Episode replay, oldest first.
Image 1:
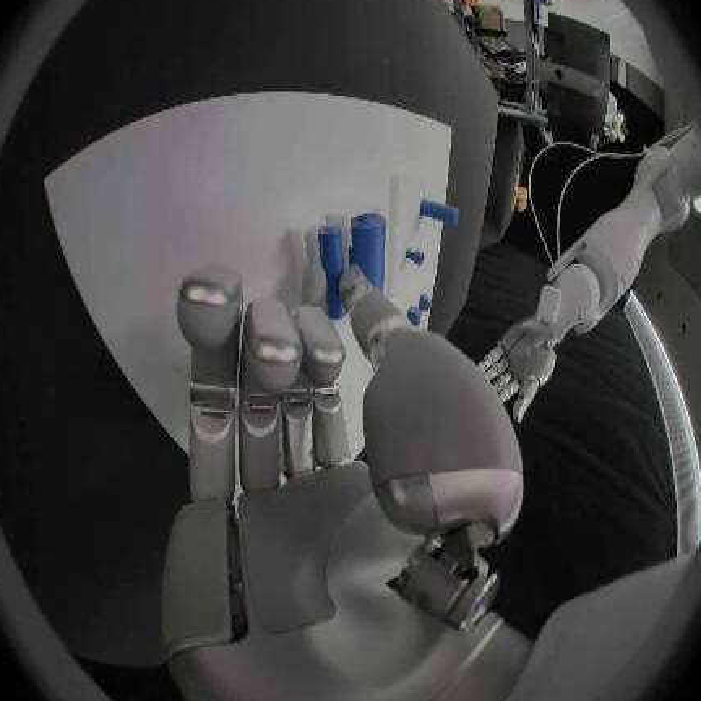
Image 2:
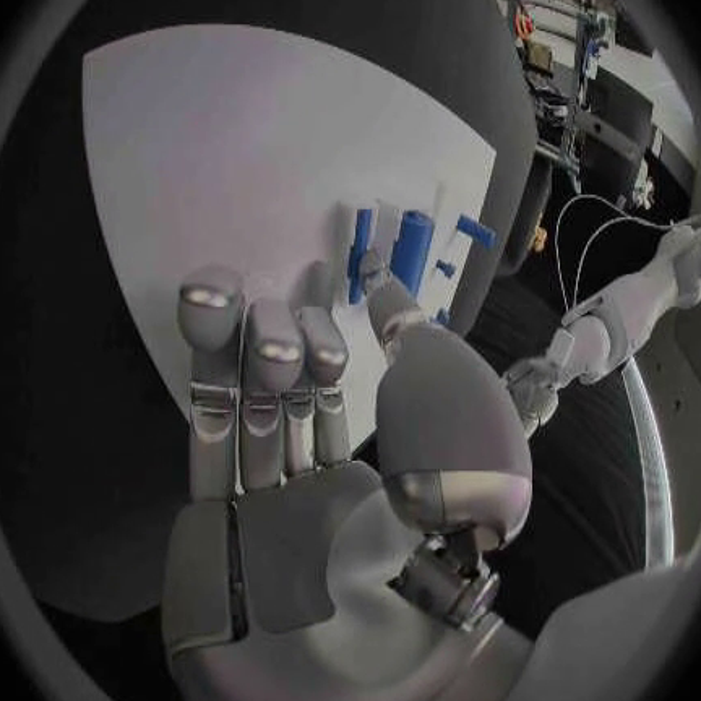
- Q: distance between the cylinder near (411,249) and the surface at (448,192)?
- 0.10 m
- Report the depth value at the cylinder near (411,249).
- 0.14 m
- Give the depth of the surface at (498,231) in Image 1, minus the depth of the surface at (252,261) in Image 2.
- 1.01 m
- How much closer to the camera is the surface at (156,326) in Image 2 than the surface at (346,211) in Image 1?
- 0.07 m
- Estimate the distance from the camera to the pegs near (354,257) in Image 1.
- 0.15 m
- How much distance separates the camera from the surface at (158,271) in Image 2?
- 0.07 m
